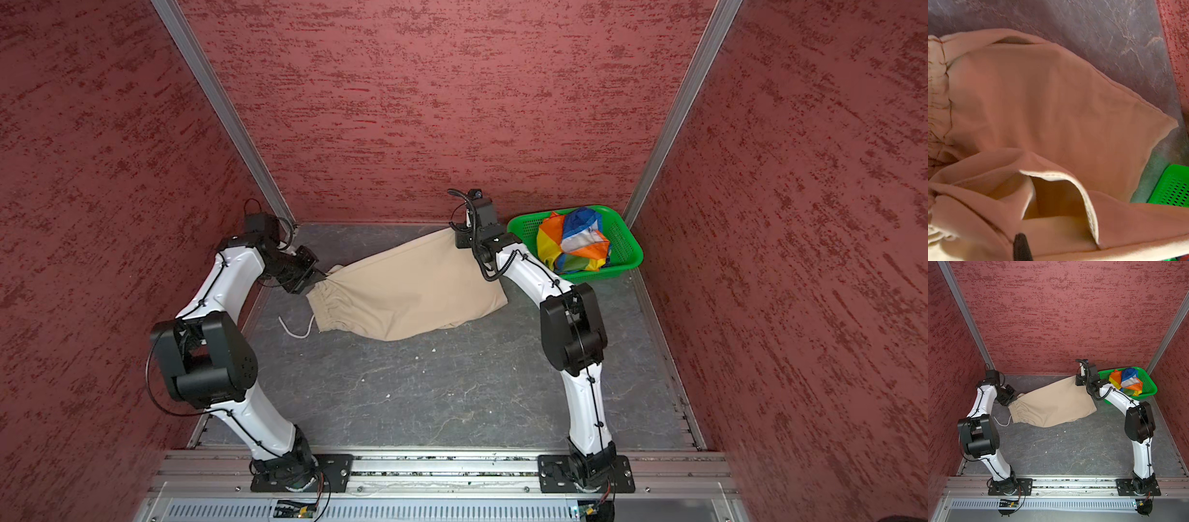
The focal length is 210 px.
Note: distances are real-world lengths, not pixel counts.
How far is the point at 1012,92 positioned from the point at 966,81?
57mm

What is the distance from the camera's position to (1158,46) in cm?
41.2

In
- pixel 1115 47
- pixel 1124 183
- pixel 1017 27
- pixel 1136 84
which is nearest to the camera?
pixel 1017 27

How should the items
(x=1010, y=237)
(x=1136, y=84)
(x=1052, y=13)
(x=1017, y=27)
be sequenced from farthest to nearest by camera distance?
1. (x=1136, y=84)
2. (x=1052, y=13)
3. (x=1017, y=27)
4. (x=1010, y=237)

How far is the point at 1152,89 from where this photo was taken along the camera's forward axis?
0.442 m

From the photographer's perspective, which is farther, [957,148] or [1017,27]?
[1017,27]

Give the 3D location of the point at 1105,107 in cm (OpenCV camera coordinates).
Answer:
(6.8, -3.4, 34.8)

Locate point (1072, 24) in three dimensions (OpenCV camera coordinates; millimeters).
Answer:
(14, -123, 265)

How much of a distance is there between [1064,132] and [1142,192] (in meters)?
0.358

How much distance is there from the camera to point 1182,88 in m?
0.531

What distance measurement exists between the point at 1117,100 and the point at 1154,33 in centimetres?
12.8

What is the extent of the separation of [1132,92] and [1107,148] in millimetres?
95

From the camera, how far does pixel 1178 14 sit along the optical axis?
1.310 feet

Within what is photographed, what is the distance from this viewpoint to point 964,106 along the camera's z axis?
187 mm

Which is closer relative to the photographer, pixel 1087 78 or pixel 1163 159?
pixel 1087 78

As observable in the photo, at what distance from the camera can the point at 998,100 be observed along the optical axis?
0.216 m

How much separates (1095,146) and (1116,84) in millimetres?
97

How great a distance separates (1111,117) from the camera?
0.368m

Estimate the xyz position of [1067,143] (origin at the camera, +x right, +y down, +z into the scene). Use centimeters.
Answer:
(1.0, 1.8, 31.3)

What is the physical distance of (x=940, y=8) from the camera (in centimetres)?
16.1

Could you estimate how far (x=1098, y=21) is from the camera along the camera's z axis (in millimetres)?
295

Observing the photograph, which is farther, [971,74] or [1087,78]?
[1087,78]
